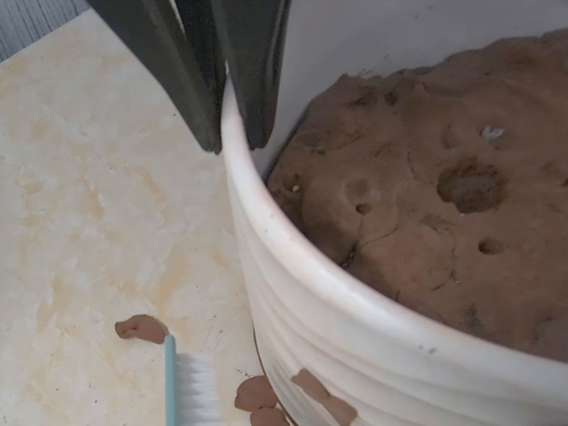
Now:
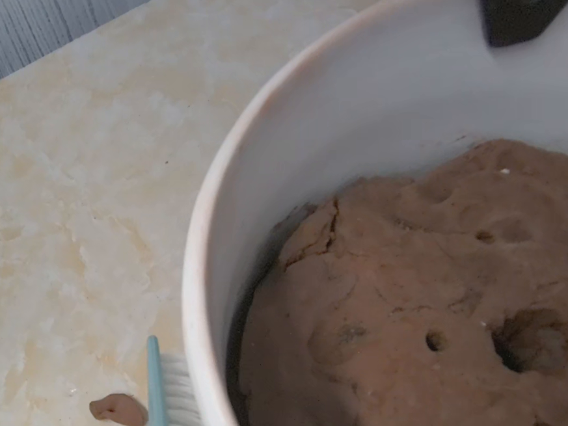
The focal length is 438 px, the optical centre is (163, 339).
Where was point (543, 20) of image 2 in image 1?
moved
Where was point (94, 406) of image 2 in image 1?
[119, 327]
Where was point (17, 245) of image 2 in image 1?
[41, 198]
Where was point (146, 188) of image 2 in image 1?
[157, 139]
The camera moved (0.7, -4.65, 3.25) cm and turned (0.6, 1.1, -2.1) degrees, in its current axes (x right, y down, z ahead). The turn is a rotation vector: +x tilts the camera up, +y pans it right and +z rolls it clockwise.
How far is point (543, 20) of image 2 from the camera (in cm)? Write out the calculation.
Match in image 1: it moved, so can't triangulate
Depth by eye ≈ 14.4 cm
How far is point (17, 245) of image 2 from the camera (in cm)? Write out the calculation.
Match in image 1: (41, 198)
Lens distortion: small, but non-square pixels can throw off triangulation
Depth by eye ≈ 36.5 cm
